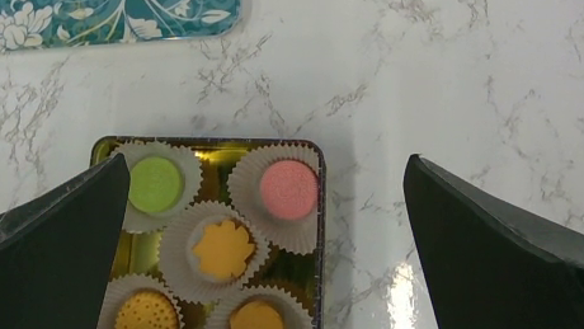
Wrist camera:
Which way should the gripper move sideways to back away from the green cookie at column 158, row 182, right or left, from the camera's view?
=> right
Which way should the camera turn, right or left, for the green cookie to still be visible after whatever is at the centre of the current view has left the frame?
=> left
